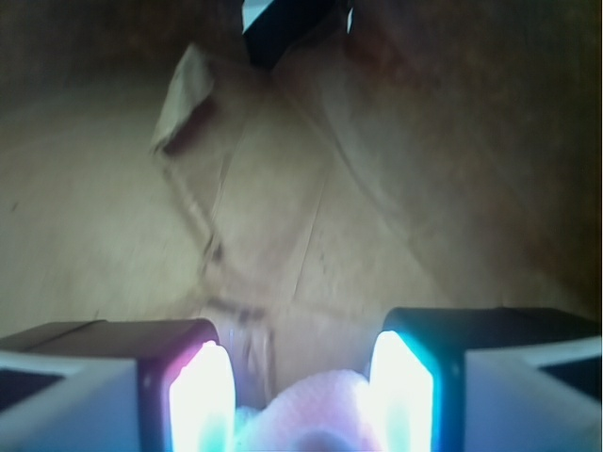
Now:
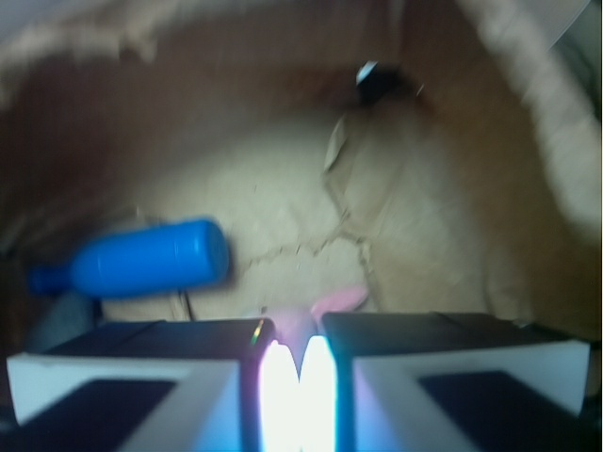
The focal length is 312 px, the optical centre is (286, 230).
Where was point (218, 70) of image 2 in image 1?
out of view
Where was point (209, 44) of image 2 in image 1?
out of view
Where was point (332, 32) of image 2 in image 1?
out of view
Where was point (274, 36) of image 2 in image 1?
out of view
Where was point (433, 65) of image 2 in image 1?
out of view
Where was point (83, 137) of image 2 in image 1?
out of view
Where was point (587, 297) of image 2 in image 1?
on the gripper
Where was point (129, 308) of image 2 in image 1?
out of view
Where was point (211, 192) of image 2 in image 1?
out of view
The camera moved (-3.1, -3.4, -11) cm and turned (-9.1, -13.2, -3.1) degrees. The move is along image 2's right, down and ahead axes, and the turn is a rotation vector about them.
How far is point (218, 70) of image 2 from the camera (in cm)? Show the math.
Same point in image 1: out of view, so can't triangulate
Depth ~ 15.3 cm
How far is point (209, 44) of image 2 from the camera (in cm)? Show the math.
Same point in image 1: out of view, so can't triangulate
Depth ~ 13.3 cm
